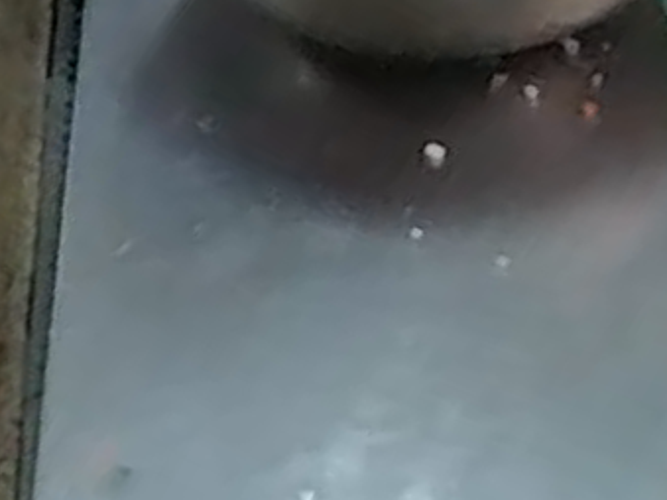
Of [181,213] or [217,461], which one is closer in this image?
[217,461]

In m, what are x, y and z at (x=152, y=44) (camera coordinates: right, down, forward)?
(-0.093, -0.106, 0.754)

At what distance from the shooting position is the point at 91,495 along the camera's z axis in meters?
0.539

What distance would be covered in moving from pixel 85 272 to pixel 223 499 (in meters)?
0.136

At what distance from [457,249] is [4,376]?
120.2cm

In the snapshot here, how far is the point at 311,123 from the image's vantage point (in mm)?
748

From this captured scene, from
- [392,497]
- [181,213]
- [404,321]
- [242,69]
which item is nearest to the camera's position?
[392,497]

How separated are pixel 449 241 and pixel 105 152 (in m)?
0.173

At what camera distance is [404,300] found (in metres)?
0.605

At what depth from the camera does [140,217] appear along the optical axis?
2.163 feet

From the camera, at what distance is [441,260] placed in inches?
24.43

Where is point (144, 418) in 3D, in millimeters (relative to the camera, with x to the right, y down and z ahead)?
(-72, 64, 564)

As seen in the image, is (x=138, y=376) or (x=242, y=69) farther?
(x=242, y=69)

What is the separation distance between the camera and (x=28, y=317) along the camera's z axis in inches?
70.41

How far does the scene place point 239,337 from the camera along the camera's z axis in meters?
0.599

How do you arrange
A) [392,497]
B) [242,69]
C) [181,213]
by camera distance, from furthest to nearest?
1. [242,69]
2. [181,213]
3. [392,497]

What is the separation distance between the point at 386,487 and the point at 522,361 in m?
0.085

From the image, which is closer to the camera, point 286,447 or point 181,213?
point 286,447

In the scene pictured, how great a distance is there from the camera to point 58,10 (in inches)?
89.86

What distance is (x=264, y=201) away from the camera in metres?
0.660

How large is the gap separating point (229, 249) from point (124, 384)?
0.298ft

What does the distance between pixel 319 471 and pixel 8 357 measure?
4.158ft

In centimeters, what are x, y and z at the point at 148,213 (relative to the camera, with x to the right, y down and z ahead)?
(-8.3, -1.6, 66.1)
